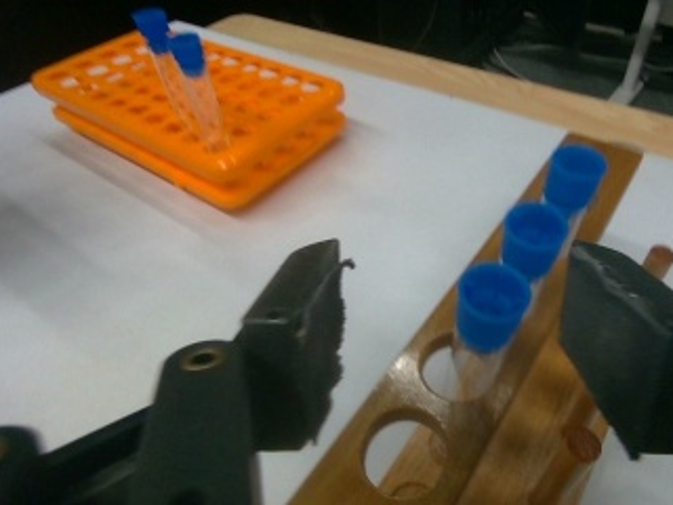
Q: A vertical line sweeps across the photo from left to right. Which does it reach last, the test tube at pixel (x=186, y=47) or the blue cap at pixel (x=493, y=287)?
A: the blue cap
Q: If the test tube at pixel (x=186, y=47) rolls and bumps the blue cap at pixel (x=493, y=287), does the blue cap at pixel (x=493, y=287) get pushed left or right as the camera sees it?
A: right
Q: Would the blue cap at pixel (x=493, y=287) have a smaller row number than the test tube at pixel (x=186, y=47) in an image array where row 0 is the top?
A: no
